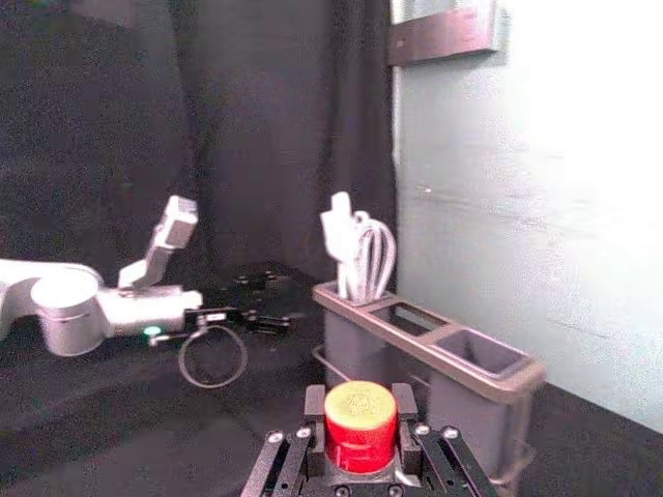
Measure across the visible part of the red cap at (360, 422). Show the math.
Real size ≈ 2.7 cm
Edge pixels: (360, 381), (360, 472)
Apparent size = 472 - 381 = 91 px
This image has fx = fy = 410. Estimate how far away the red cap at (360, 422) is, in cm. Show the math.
Distance = focal length * real size / apparent size = 410 * 2.7 / 91 = 12.2 cm
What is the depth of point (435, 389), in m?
0.335
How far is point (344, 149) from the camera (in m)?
1.013
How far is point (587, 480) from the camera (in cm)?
39.6
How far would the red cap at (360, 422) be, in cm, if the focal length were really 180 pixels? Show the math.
Distance = focal length * real size / apparent size = 180 * 2.7 / 91 = 5.3 cm
